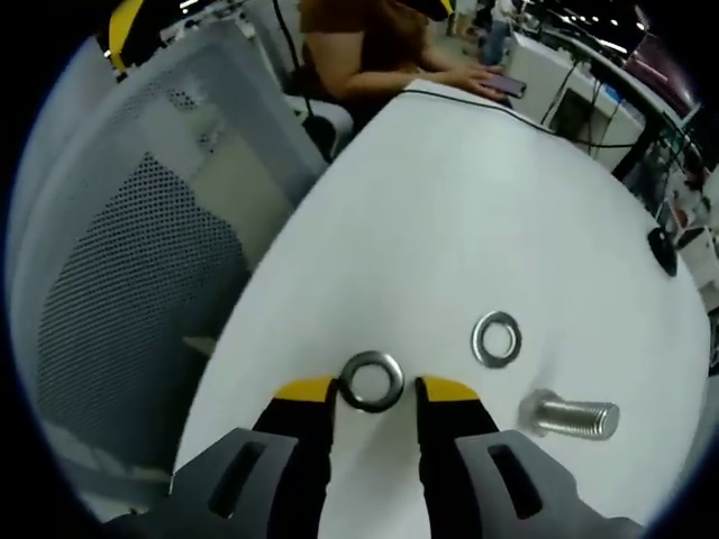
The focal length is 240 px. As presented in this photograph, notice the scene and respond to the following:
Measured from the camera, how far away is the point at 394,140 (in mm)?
198

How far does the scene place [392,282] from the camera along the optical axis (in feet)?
0.480

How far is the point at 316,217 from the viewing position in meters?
0.167

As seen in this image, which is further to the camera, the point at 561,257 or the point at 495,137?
the point at 495,137

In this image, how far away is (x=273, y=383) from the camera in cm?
12.5

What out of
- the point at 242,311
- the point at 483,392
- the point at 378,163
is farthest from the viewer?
the point at 378,163

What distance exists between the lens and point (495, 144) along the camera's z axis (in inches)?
7.84

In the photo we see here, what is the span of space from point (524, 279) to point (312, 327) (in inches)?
5.77

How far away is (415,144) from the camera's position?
0.196 meters

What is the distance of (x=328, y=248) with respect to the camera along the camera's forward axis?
0.514 ft

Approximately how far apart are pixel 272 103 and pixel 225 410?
0.214 metres

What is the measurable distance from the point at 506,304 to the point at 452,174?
0.114 meters

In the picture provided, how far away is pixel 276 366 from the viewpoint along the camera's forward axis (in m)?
0.128

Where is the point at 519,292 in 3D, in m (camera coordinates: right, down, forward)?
(0.104, 0.013, 0.140)

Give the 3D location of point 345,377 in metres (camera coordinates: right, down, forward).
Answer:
(-0.012, 0.058, 0.125)

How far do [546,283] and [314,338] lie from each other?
168mm

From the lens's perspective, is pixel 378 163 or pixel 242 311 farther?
pixel 378 163

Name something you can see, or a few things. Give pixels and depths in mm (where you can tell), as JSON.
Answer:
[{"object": "bolt", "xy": [573, 419]}, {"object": "tabletop", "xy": [449, 202], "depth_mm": 169}]
